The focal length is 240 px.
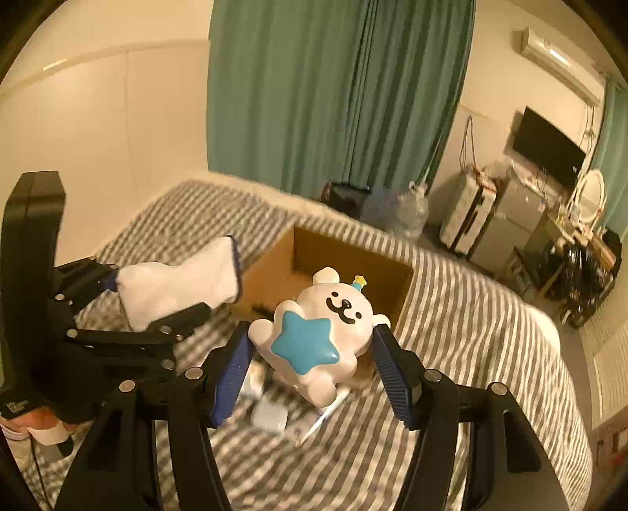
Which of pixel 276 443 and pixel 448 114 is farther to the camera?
pixel 448 114

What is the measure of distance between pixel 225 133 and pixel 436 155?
182.6 cm

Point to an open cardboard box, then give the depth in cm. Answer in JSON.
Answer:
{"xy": [345, 251], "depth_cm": 41.5}

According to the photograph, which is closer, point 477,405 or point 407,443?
point 477,405

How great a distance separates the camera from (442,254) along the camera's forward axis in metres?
1.810

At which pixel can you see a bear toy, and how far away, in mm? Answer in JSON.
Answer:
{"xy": [322, 330], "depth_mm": 101}

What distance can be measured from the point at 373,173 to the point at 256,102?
1.563 meters

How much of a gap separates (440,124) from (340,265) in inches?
82.57

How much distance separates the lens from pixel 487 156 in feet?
5.081

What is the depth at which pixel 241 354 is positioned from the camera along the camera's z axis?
93 millimetres

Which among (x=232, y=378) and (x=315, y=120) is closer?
(x=232, y=378)

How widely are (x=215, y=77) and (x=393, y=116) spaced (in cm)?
172.4

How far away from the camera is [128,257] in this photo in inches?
17.22

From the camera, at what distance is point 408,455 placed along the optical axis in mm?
207

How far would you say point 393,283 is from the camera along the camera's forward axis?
1.340 feet

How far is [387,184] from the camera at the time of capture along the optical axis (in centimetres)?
226.4

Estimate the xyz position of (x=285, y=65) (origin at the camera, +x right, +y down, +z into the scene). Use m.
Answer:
(-0.153, -1.115, 1.018)

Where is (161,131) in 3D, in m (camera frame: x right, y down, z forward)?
(-0.512, -0.452, 0.614)

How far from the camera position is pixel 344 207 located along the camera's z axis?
80.81 inches
